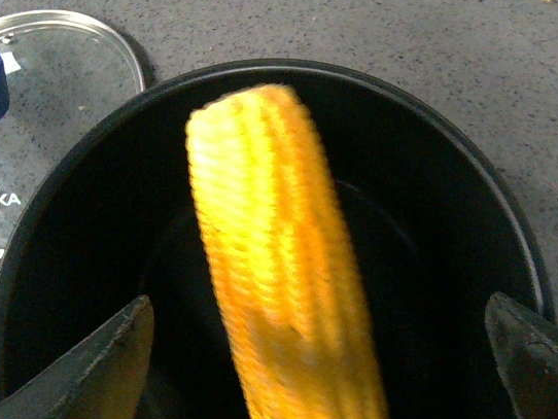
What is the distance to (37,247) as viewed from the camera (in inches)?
5.52

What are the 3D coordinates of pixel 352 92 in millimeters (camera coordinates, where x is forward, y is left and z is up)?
(148, -27, 42)

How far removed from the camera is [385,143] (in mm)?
164

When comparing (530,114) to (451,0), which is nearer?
(530,114)

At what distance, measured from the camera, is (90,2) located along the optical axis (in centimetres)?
28.0

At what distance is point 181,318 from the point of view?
0.195 meters

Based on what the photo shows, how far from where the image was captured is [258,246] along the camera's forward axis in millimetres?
122

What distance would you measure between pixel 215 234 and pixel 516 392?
90mm

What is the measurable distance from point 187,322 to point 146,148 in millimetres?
84

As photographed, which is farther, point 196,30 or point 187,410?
point 196,30

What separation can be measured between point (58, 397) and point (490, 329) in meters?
0.095

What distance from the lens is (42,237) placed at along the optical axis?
142 mm

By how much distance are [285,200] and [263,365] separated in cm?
5.1

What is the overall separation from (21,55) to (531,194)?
0.316 metres

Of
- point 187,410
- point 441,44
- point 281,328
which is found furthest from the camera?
point 441,44

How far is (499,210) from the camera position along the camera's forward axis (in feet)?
0.405

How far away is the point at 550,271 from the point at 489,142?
73 mm

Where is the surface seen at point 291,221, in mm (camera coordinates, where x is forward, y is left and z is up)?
(122, -4, -4)

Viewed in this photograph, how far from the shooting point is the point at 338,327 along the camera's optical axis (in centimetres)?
12.1

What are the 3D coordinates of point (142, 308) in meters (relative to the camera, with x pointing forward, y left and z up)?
(0.094, 0.031, -0.023)

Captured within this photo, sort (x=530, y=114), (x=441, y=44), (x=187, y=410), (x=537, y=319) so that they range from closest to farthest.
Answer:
(x=537, y=319), (x=187, y=410), (x=530, y=114), (x=441, y=44)

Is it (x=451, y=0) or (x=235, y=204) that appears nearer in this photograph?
(x=235, y=204)

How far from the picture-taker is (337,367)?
12.1 centimetres
